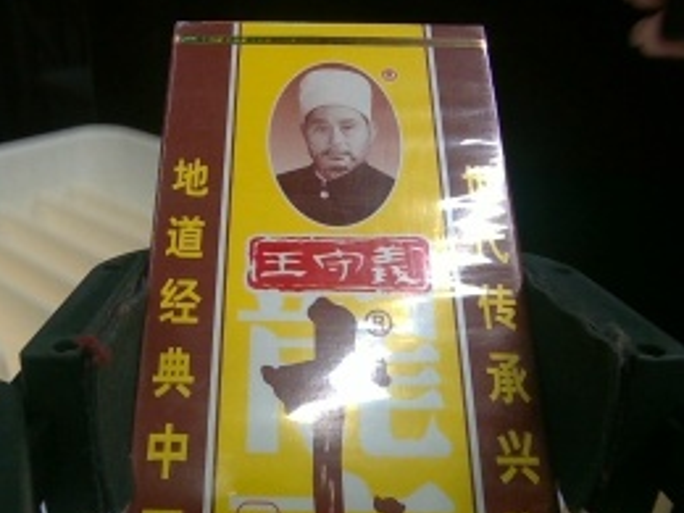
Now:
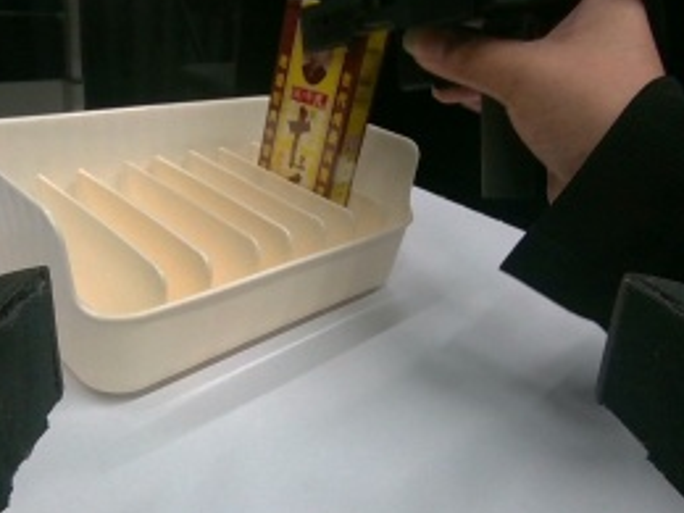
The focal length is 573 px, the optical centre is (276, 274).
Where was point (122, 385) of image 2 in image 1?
out of view
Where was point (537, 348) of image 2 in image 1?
hidden
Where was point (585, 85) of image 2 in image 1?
hidden
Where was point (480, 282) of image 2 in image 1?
hidden
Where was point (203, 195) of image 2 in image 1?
[8, 262]
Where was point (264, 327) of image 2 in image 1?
hidden
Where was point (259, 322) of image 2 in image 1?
hidden
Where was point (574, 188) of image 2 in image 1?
moved
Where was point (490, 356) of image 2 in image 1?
hidden
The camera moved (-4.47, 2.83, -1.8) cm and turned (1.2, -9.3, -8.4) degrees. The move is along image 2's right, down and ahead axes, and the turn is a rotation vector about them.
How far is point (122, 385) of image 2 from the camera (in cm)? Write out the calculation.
Match in image 1: out of view, so can't triangulate
Estimated depth ≈ 25.1 cm
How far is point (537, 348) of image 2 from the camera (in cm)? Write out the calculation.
Match in image 1: hidden, so can't triangulate
Estimated depth ≈ 33.9 cm
